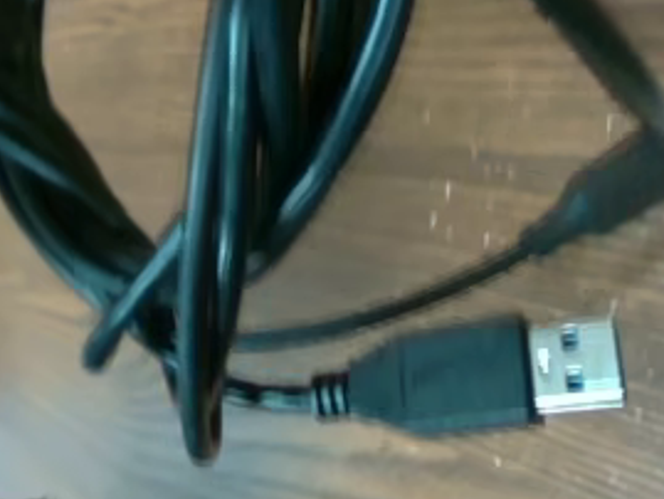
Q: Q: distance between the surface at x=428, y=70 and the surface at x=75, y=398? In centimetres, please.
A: 31.1
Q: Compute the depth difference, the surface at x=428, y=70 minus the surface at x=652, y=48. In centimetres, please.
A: 5.2
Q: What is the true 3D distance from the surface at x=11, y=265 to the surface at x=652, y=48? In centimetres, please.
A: 44.2
